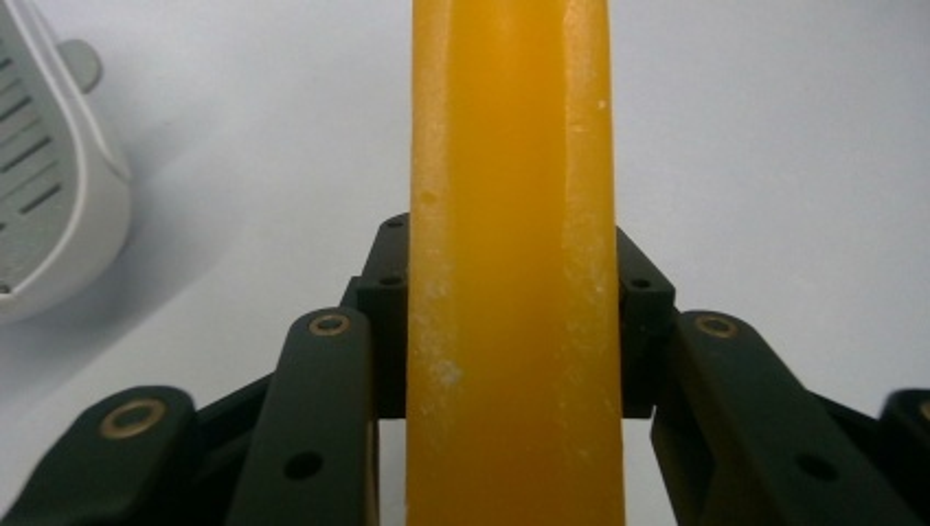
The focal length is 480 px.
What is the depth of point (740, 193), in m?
0.223
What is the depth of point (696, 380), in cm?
6.7
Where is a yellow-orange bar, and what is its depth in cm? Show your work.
Location: (514, 448)
Opposite edges: (411, 263), (615, 263)
Apparent size = 615 − 411 = 204 px
Physical size ≈ 3.2 cm
Distance from the camera = focal length × physical size / apparent size = 480 × 3.2 / 204 = 7.5 cm
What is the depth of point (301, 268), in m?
0.193
